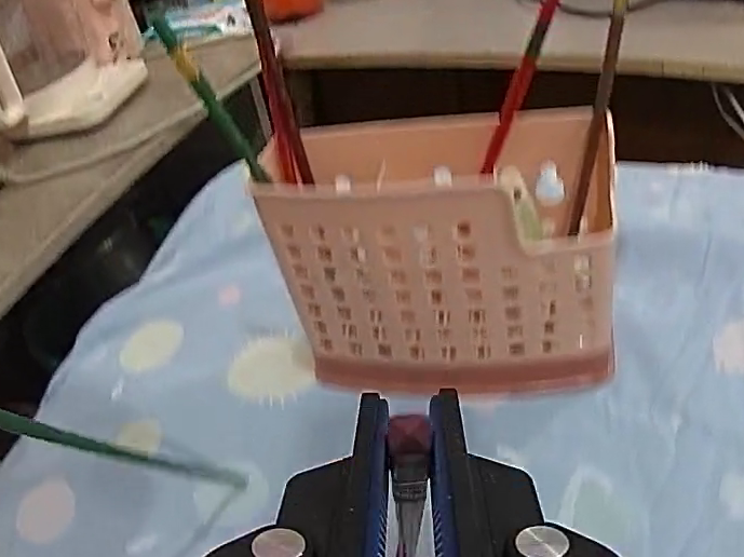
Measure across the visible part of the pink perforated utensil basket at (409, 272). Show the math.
Physical span ≈ 17.8 cm
Edges: (281, 267), (615, 245)
Apparent span = sqrt((615 - 281)^2 + (267 - 245)^2) = 335 px
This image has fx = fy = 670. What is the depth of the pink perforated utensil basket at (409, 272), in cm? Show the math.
Distance from the camera = focal length * physical span / apparent span = 670 * 17.8 / 335 = 35.6 cm
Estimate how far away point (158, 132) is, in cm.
61.5
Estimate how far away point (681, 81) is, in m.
0.718
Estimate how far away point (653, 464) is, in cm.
32.6
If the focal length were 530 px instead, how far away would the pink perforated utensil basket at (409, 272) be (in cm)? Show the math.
Distance from the camera = focal length * physical span / apparent span = 530 * 17.8 / 335 = 28.2 cm
